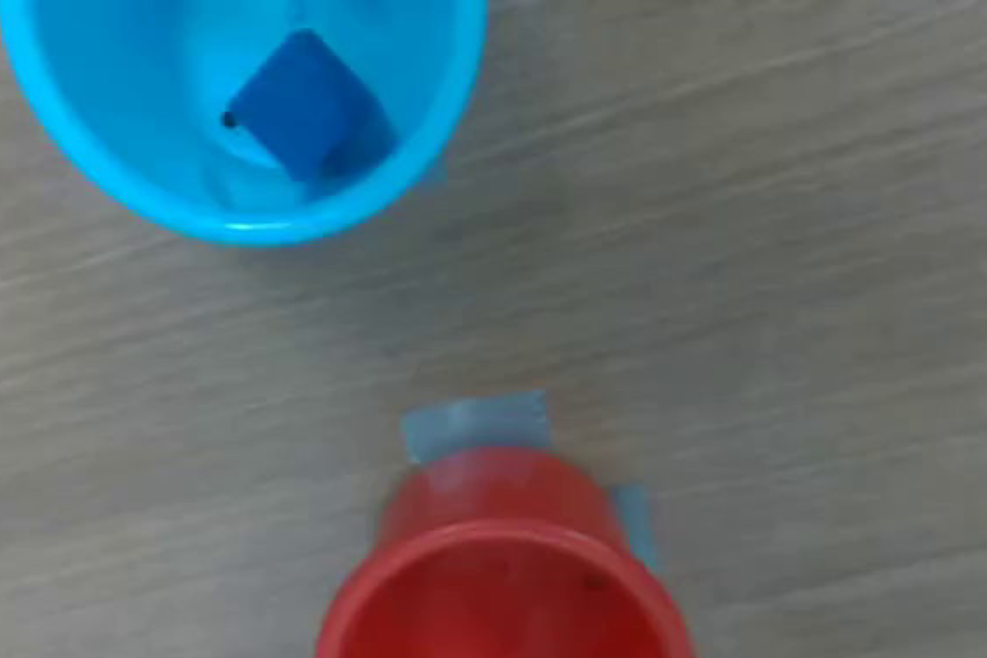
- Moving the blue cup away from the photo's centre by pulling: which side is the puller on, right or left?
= left
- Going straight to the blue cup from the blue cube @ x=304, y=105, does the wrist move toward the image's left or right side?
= left
